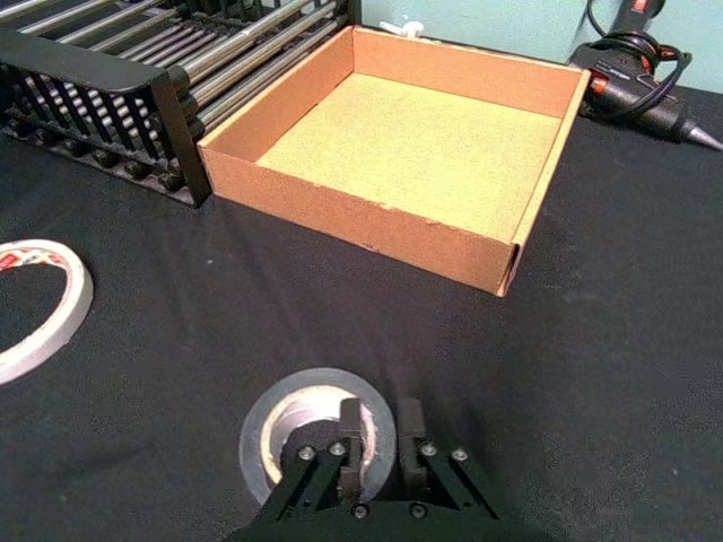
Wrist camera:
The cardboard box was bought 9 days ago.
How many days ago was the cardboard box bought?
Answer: The cardboard box was bought 9 days ago.
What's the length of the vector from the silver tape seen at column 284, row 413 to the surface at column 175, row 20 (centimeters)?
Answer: 45.7 cm.
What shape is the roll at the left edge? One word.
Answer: Ring
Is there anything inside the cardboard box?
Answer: No, it's empty.
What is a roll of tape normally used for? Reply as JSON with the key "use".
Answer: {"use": "sticking things together"}
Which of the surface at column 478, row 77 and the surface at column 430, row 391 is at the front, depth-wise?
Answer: The surface at column 430, row 391.
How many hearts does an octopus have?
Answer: Three hearts.
